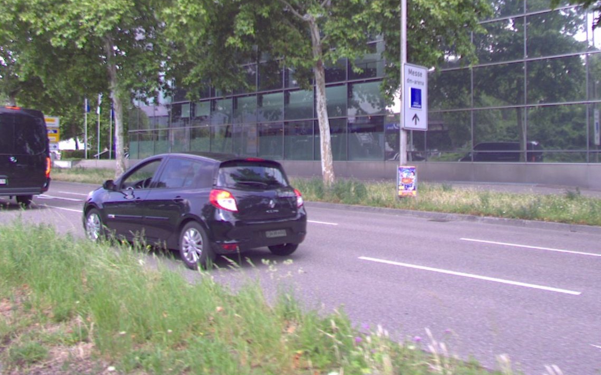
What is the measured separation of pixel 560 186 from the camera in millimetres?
21541

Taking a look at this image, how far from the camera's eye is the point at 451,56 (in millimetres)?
16161

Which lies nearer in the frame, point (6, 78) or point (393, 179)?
point (393, 179)

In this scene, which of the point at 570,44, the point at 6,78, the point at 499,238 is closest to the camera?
the point at 499,238

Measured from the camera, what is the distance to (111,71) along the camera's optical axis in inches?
1054

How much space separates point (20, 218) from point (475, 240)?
10896 mm

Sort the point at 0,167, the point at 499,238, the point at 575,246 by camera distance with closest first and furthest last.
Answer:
the point at 575,246, the point at 499,238, the point at 0,167

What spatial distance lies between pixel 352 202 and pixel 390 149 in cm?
4338

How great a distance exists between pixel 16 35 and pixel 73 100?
1827 centimetres

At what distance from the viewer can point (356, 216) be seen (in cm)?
481

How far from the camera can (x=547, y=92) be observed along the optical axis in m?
30.3

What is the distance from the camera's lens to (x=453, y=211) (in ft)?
44.6

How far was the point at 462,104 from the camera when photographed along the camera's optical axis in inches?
546

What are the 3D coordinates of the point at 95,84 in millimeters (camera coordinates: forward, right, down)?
(31885, -12176, -6020)

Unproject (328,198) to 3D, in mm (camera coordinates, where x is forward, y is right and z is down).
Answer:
(5136, 285, 100)

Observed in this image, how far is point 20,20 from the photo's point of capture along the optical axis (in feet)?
76.0

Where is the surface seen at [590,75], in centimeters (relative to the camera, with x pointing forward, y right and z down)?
(2838, 1630, -610)

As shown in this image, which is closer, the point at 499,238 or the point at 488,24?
the point at 499,238

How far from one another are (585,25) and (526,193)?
1149cm

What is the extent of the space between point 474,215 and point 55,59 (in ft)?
74.0

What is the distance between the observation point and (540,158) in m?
22.1

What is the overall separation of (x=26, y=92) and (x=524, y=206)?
1377 inches

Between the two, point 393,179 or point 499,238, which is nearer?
point 499,238
